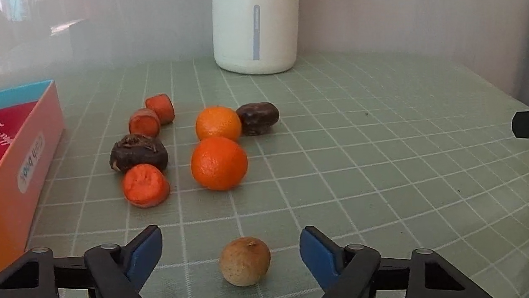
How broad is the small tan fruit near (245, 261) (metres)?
0.026 m.

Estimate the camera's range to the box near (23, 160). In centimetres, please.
19.2 cm.

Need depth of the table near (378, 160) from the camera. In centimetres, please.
25.6 cm.

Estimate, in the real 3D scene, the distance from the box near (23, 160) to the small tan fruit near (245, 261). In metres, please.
0.172 m.

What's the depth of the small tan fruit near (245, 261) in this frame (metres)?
0.149 m.

